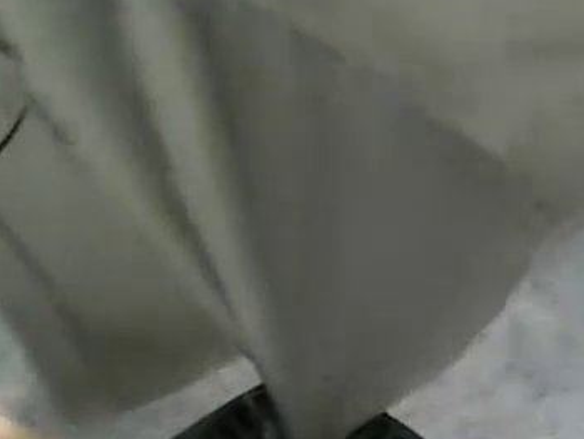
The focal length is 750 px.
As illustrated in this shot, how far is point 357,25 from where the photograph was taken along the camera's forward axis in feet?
0.645

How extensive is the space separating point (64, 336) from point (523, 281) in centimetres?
14.2

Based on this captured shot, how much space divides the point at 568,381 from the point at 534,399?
0.013 meters

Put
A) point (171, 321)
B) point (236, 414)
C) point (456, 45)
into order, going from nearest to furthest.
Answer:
1. point (236, 414)
2. point (456, 45)
3. point (171, 321)

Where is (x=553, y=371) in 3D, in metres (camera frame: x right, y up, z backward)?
(0.088, -0.051, -0.246)

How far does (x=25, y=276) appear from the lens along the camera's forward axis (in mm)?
223

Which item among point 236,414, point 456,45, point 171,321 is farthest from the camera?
point 171,321

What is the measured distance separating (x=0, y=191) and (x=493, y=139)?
13.5 cm

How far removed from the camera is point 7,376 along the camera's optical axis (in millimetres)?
245

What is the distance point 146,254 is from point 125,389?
1.95 inches

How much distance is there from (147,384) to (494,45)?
14.4 cm

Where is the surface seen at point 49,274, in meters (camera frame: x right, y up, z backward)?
(-0.069, -0.016, -0.222)

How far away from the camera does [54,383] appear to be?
9.59 inches

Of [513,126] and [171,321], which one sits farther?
[171,321]

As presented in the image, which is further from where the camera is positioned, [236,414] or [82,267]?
[82,267]

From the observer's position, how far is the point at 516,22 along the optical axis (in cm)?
19.9

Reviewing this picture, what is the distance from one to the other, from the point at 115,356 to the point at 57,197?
50mm

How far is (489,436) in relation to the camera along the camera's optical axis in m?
0.253

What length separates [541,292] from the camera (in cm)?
23.8

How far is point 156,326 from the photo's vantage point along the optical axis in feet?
0.738

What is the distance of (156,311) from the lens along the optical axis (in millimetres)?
223

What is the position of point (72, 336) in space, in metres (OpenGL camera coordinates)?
(-0.065, -0.035, -0.229)

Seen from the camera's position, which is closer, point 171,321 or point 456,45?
point 456,45
